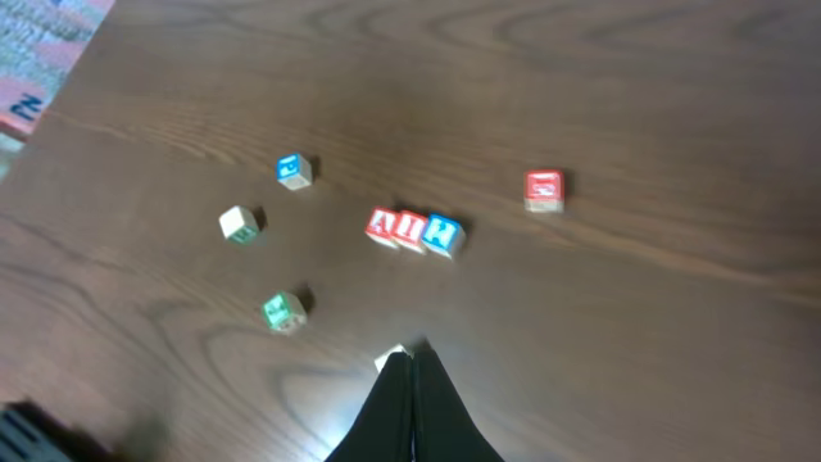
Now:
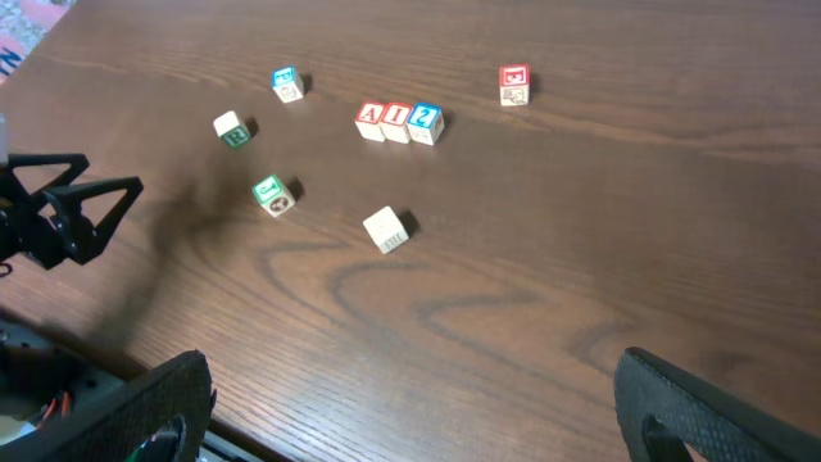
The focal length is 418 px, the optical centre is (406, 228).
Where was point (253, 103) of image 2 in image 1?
[260, 188]
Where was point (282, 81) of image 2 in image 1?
[288, 172]
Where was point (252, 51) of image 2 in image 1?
[257, 122]
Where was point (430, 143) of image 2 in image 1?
[448, 256]
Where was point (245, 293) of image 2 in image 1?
[259, 419]
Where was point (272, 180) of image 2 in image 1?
[280, 299]
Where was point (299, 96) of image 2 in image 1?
[307, 184]
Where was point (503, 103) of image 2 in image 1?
[531, 209]
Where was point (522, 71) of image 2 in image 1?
[552, 178]
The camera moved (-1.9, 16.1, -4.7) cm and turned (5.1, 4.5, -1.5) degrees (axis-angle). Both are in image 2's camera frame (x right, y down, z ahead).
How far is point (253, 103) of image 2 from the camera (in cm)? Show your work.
In image 1: (260, 188)
Lens distortion: small
With the camera's turn undone = (260, 188) rotated by (-5.1, -4.5, 1.5) degrees = (224, 220)
Disparity in y = 220 - 103 = 117 px
Pixels from centre = 220 - 228 = -8 px
Depth = (focal length * move down - pixels from centre * move ahead) / disparity = (418 * 16.1 - (-8) * (-4.7)) / 117 = (6729.8 - 37.6) / 117 = 6692.2 / 117 = 57.2 cm
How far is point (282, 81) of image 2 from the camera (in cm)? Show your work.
In image 1: (288, 172)
Lens distortion: small
With the camera's turn undone = (288, 172) rotated by (-5.1, -4.5, 1.5) degrees = (254, 205)
Disparity in y = 205 - 81 = 124 px
Pixels from centre = 205 - 228 = -23 px
Depth = (focal length * move down - pixels from centre * move ahead) / disparity = (418 * 16.1 - (-23) * (-4.7)) / 124 = (6729.8 - 108.1) / 124 = 6621.7 / 124 = 53.4 cm
